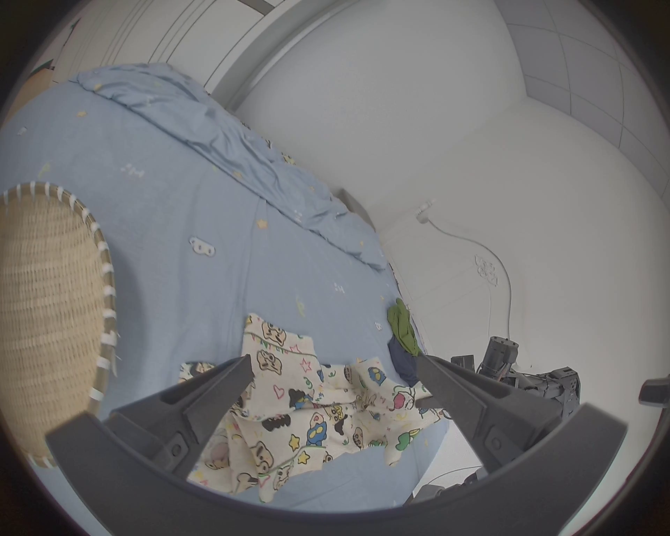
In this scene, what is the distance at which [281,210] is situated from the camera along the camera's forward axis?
563 mm

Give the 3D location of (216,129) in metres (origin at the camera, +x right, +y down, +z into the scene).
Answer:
(-0.357, -0.420, 0.401)

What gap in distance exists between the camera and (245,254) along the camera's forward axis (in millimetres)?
359

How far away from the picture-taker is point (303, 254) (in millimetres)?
534

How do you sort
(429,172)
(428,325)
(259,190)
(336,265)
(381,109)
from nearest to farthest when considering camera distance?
(259,190) < (336,265) < (428,325) < (381,109) < (429,172)

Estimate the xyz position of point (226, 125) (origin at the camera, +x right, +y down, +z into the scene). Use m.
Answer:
(-0.361, -0.477, 0.450)

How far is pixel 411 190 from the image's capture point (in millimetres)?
1575

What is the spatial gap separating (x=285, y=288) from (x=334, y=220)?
44.1 centimetres

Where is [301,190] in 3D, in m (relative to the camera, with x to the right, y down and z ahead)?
(-0.125, -0.295, 0.650)

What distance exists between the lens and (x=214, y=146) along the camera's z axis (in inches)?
15.90

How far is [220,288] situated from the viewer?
0.902 ft

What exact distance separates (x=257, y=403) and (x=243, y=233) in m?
0.340

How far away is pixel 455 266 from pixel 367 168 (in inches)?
46.14

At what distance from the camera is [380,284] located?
0.929 m

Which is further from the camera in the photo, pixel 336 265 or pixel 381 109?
pixel 381 109

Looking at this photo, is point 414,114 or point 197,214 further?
point 414,114

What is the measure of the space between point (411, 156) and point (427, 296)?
4.432 ft

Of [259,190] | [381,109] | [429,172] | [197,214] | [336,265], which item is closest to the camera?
[197,214]

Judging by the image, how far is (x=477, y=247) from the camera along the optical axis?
0.972 m

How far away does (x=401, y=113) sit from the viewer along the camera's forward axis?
1196 mm

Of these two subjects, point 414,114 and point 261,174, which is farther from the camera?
point 414,114

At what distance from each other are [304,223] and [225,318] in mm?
443

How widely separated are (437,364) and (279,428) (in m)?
0.233
